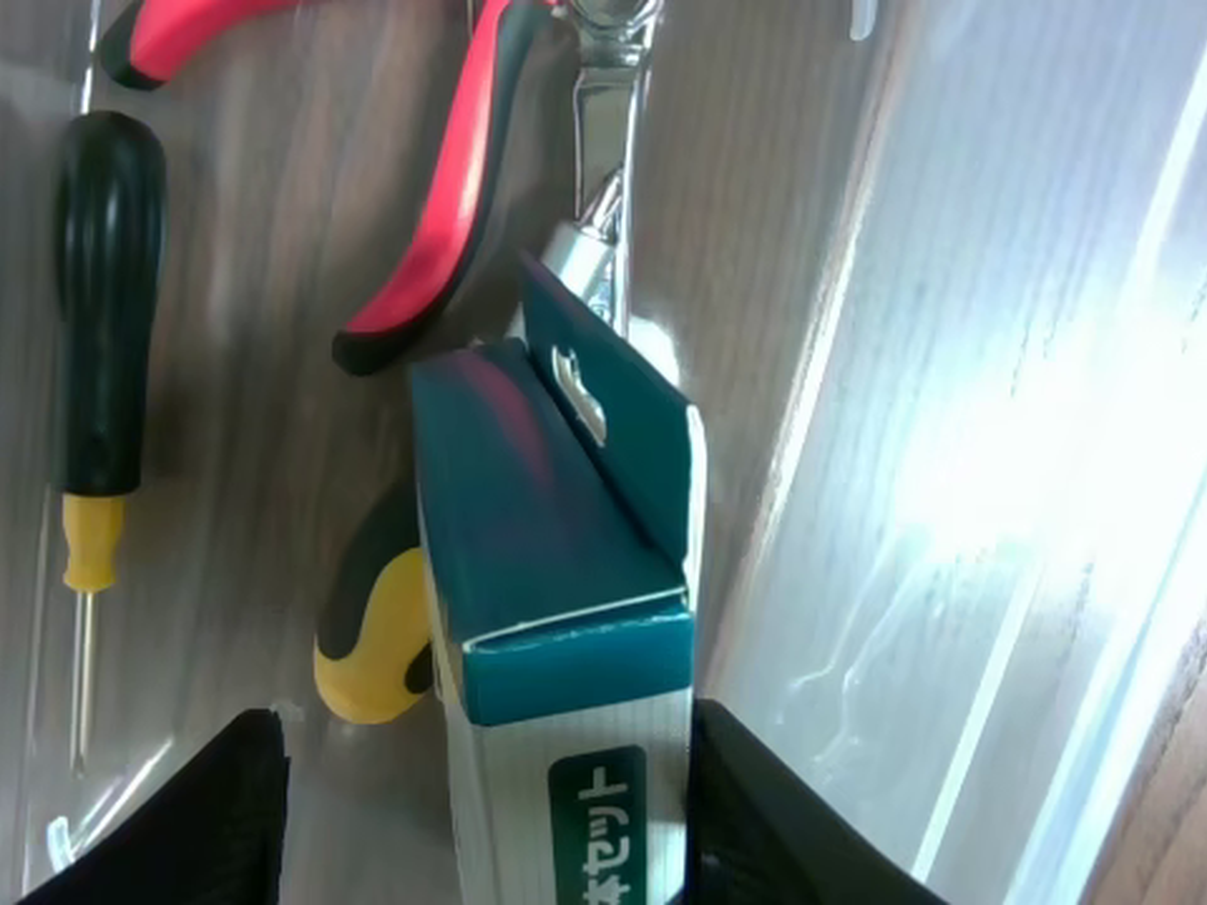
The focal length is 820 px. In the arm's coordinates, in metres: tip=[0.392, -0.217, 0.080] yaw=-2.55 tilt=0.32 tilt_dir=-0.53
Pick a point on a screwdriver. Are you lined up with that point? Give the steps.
Screwdriver: at (109, 189)
Where the gripper would land: (491, 741)
Gap right in the image ~ -0.085 m
Gap up in the image ~ 0.072 m
Image right, in the arm's axes = (cos(yaw), sin(yaw)) = (cos(-2.55), sin(-2.55)) = (-0.830, -0.558)
Image up, in the arm's axes = (-sin(yaw), cos(yaw)) = (0.558, -0.830)
Move = gap right * image right + gap up * image up = -0.085 * (-0.830, -0.558) + 0.072 * (0.558, -0.830) = (0.111, -0.012) m
Goal = tip + move = (0.392, -0.217) + (0.111, -0.012) = (0.503, -0.229) m
Length of the move = sqrt(0.111**2 + (-0.012)**2) = 0.112 m
Lined up (within 0.02 m)? 0.112 >= 0.02, so no
